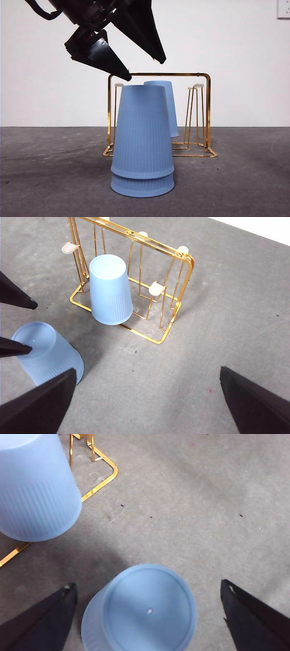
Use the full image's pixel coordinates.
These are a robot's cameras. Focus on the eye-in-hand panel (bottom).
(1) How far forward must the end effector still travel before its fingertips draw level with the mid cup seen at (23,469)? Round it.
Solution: 6 cm.
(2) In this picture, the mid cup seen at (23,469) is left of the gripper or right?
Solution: Left.
